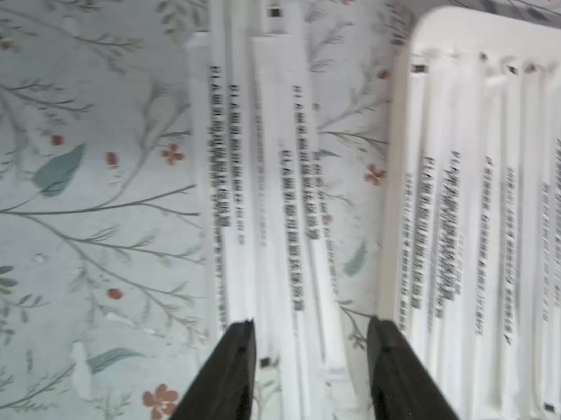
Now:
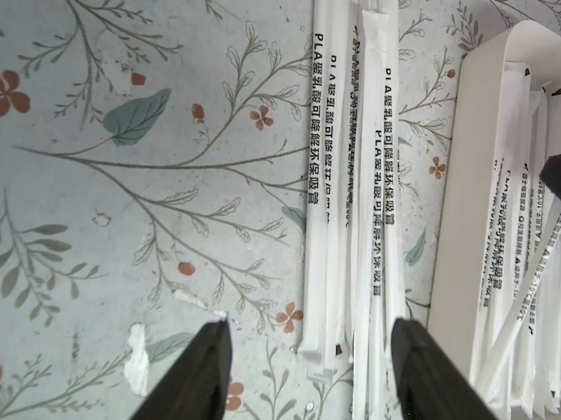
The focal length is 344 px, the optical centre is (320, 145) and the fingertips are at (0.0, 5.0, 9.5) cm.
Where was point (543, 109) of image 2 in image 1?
[514, 91]
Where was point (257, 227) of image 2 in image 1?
[177, 253]
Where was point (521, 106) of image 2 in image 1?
[469, 95]
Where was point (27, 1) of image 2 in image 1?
out of view
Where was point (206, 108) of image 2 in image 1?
[118, 154]
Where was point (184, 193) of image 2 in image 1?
[106, 230]
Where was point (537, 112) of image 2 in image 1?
[505, 95]
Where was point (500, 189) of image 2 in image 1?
[438, 191]
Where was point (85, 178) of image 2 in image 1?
[23, 227]
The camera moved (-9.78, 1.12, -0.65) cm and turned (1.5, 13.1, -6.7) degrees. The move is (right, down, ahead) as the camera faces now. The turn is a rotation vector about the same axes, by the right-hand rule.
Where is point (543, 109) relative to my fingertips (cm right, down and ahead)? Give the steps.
Same point in image 1: (514, 91)
Lens distortion: small
Without the rotation = (514, 91) rotated by (-1.5, -13.1, 6.7) degrees = (424, 121)
Parallax in x = 424 - 543 = -119 px
Pixels from centre = 424 - 320 = 104 px
Depth = (focal length * move right - pixels from centre * move ahead) / parallax = (344 * (-9.78) - 104 * (-0.65)) / (-119) = (-3364.32 - (-67.6)) / (-119) = -3296.72 / (-119) = 27.7 cm
Right of the camera ≈ 18.2 cm
Down from the camera ≈ -2.7 cm
From the fingertips = (right, down, depth) - fingertips = (18.2, -2.7, 27.7) - (0.0, 5.0, 9.5) = (18.2, -7.7, 18.2) cm
Between the fingers? no
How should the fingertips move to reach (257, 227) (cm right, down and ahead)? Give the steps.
Same point in image 1: (177, 253)
Lens distortion: small
Without the rotation = (177, 253) rotated by (-1.5, -13.1, 6.7) degrees = (56, 254)
Parallax in x = 56 - 257 = -201 px
Pixels from centre = 56 - 320 = -264 px
Depth = (focal length * move right - pixels from centre * move ahead) / parallax = (344 * (-9.78) - (-264) * (-0.65)) / (-201) = (-3364.32 - 171.6) / (-201) = -3535.92 / (-201) = 17.6 cm
Right of the camera ≈ -3.2 cm
Down from the camera ≈ 4.0 cm
From the fingertips = (right, down, depth) - fingertips = (-3.2, 4.0, 17.6) - (0.0, 5.0, 9.5) = (-3.2, -1.0, 8.1) cm
Between the fingers? no
